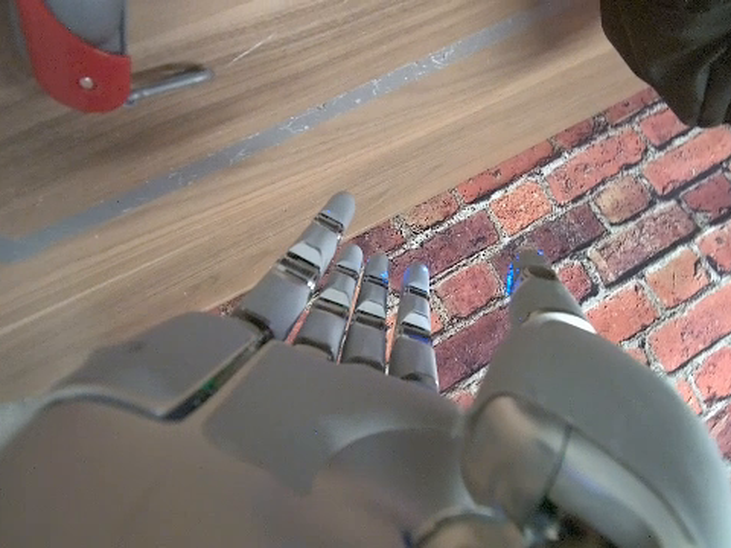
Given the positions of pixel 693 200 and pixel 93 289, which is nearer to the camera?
pixel 93 289

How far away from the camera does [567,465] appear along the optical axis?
0.044m

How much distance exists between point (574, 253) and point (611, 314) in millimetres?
99

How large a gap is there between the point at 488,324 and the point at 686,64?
1.135ft

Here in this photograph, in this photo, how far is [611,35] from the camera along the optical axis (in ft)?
0.785

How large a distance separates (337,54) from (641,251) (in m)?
0.526

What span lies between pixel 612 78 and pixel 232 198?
0.536 metres

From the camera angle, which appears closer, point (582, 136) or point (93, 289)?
point (93, 289)

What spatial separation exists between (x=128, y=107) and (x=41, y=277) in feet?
0.544

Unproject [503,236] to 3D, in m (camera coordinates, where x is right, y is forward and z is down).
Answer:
(0.219, 0.517, -0.054)

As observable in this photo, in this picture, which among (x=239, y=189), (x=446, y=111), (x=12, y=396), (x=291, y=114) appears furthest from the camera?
(x=12, y=396)

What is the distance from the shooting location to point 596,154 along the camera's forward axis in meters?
0.537

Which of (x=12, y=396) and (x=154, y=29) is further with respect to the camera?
(x=12, y=396)

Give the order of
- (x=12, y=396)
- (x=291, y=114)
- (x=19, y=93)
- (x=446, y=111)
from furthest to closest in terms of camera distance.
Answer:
1. (x=12, y=396)
2. (x=446, y=111)
3. (x=291, y=114)
4. (x=19, y=93)

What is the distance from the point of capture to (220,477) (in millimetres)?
51

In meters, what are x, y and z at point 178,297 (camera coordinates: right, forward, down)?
(-0.214, 0.416, 0.026)

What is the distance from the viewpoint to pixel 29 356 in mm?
373

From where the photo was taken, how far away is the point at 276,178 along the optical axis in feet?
1.029

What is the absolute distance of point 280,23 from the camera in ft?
0.651

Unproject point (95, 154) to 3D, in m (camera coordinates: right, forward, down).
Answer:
(-0.156, 0.216, -0.064)

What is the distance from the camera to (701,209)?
49.5 cm

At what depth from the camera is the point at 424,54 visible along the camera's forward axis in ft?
0.871

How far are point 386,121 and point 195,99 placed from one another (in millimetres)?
160
